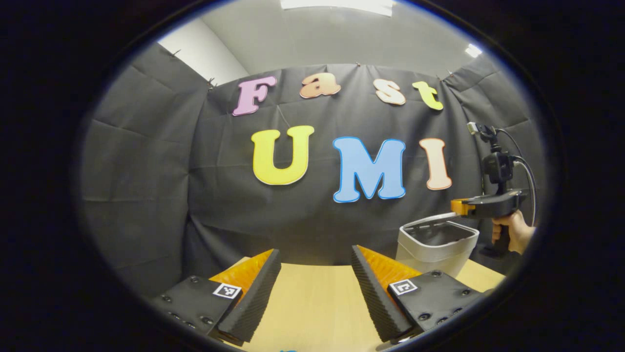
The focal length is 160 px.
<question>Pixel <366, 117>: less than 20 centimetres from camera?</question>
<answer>No</answer>
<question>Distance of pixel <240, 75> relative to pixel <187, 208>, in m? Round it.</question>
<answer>1.02 metres</answer>
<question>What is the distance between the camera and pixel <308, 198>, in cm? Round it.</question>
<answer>48 centimetres</answer>
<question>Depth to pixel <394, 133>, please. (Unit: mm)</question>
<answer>452 millimetres</answer>
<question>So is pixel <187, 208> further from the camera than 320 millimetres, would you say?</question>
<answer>Yes</answer>
